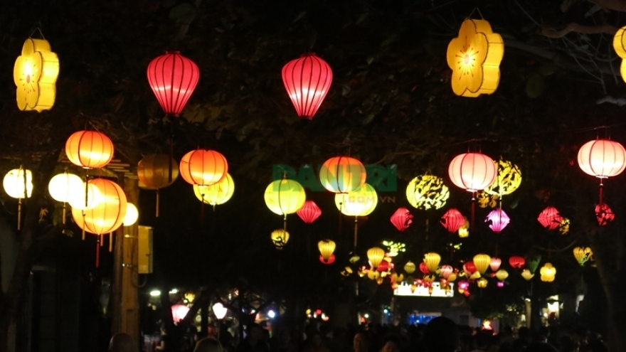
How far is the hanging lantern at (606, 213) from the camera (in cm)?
1202.3
